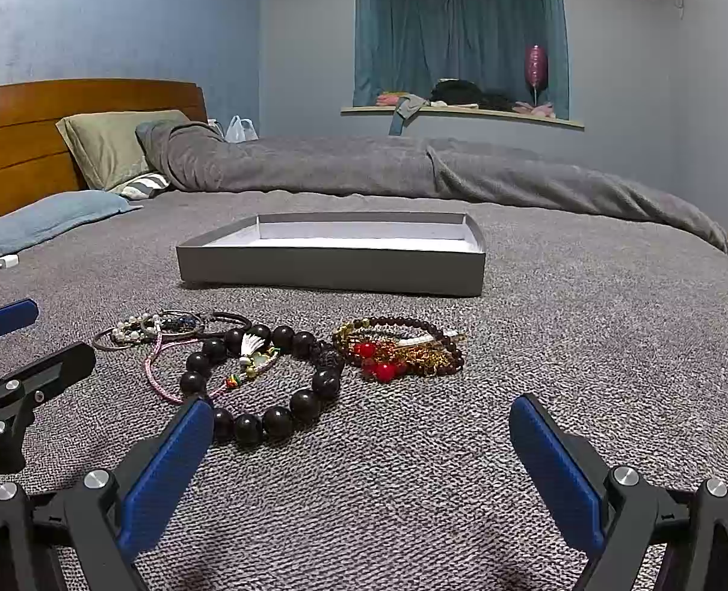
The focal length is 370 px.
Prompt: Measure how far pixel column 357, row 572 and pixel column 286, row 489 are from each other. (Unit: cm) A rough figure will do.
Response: 5

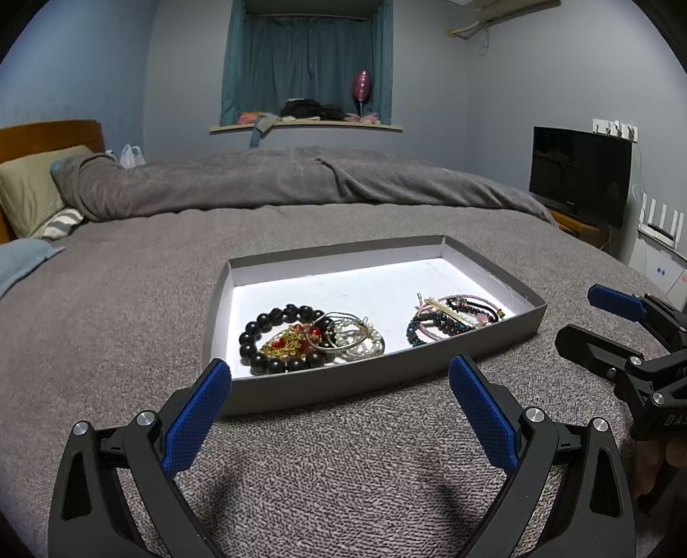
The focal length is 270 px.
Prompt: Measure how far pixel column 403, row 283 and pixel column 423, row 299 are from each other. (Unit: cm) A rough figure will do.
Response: 4

